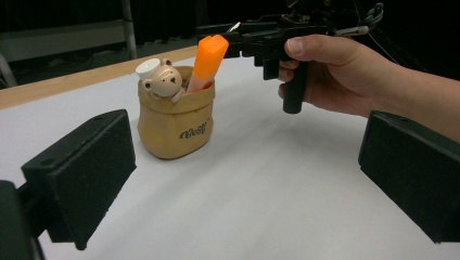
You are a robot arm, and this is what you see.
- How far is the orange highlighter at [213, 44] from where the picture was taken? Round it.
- 19 centimetres
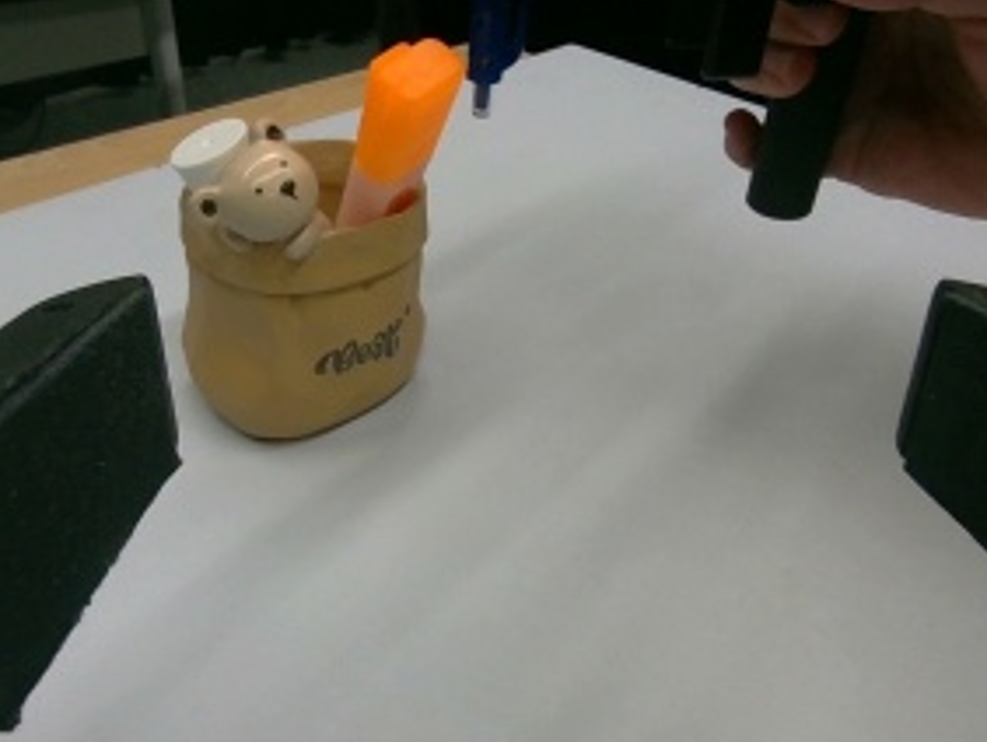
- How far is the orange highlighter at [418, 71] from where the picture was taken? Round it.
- 20 centimetres
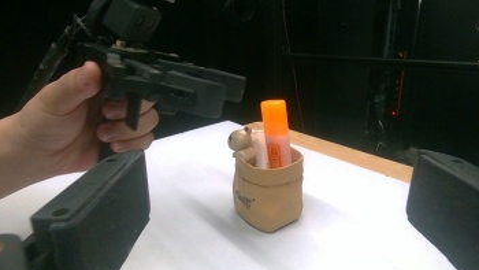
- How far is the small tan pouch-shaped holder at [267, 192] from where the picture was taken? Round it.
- 31 centimetres
